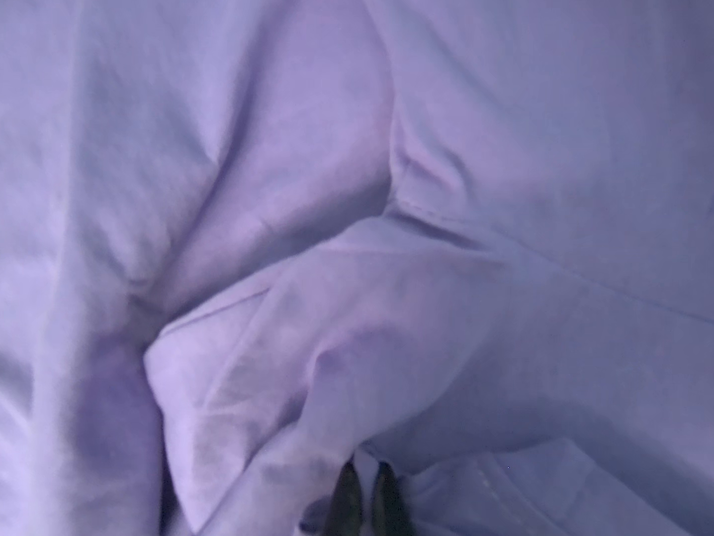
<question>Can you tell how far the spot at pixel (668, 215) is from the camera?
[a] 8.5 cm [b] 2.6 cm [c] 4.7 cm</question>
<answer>[a] 8.5 cm</answer>
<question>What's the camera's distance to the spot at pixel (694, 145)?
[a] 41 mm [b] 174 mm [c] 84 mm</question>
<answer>[c] 84 mm</answer>
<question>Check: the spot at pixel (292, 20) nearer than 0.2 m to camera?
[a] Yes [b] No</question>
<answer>[a] Yes</answer>
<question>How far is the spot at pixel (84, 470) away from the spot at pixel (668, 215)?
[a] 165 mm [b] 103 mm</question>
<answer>[a] 165 mm</answer>
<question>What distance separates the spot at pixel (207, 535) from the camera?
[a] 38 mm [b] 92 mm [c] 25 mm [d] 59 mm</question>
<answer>[b] 92 mm</answer>
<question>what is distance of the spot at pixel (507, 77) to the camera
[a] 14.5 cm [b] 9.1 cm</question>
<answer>[b] 9.1 cm</answer>
